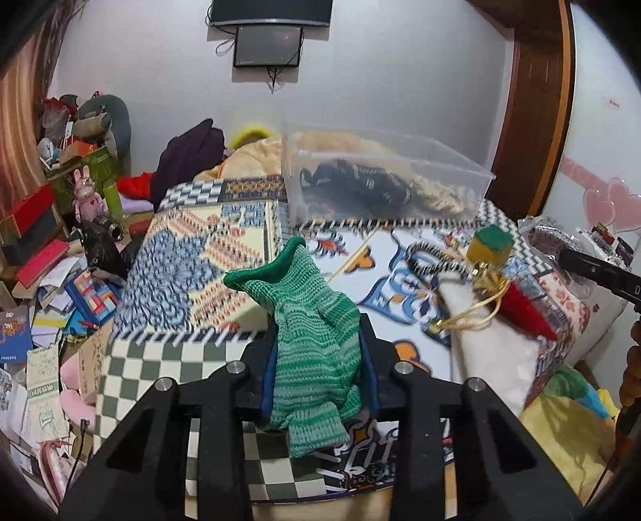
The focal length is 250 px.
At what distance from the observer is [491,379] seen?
0.102m

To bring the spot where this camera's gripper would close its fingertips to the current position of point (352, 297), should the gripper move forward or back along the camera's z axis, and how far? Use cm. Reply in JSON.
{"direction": "forward", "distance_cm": 4.7}

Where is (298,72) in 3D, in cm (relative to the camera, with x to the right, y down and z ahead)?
(-14.4, -116.9, 121.9)

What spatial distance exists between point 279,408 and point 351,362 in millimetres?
35

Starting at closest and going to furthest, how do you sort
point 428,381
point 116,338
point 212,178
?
1. point 428,381
2. point 116,338
3. point 212,178

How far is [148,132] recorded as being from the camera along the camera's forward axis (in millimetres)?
1177

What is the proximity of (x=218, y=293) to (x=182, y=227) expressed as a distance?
109mm

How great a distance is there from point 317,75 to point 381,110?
20.29 inches

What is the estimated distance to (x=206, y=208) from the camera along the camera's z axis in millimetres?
261

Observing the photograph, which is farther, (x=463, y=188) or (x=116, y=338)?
(x=463, y=188)

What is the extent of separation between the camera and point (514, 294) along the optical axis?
5.47 inches

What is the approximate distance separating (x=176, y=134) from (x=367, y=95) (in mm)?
1308

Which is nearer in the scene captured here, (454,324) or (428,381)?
(428,381)

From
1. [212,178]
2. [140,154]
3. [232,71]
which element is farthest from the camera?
[140,154]

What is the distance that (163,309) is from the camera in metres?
0.151

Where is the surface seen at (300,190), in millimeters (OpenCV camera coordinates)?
(-19, -62, 217)

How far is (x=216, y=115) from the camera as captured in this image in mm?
1275

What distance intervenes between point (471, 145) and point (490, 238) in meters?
2.234

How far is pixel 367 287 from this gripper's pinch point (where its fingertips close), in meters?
0.067

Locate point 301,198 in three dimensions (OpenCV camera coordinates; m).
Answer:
(-0.018, -0.056, 0.223)

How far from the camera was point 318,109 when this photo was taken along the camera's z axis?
1410mm

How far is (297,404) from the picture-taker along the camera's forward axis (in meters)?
0.079

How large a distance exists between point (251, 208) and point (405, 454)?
26.3cm

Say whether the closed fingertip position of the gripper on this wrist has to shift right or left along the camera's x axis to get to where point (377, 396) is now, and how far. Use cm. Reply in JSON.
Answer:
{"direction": "right", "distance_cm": 1.7}

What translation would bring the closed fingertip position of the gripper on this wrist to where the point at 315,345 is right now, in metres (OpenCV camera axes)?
(-0.002, 0.000, -0.035)

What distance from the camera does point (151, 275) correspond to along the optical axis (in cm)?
17.5

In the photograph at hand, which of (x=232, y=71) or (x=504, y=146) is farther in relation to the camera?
(x=504, y=146)
